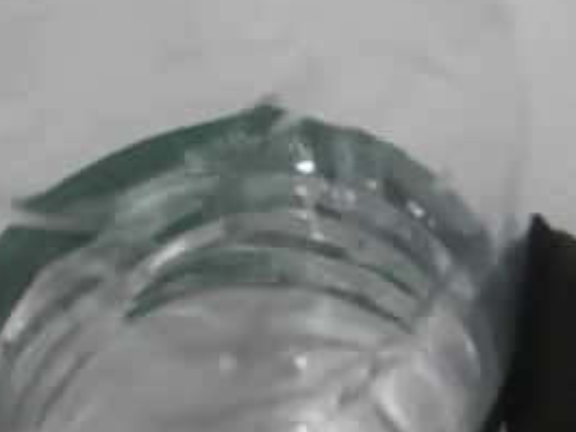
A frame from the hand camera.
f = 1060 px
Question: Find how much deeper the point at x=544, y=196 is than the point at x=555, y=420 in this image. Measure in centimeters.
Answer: 12.7

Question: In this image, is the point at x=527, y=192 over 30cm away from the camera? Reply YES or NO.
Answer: NO

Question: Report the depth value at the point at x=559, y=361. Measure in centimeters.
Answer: 10.8

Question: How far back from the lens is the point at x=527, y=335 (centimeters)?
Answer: 11.6

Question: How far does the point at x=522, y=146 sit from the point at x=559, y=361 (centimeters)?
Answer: 14.8

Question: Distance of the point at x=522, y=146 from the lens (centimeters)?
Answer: 25.0

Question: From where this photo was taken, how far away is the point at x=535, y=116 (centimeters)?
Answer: 25.6

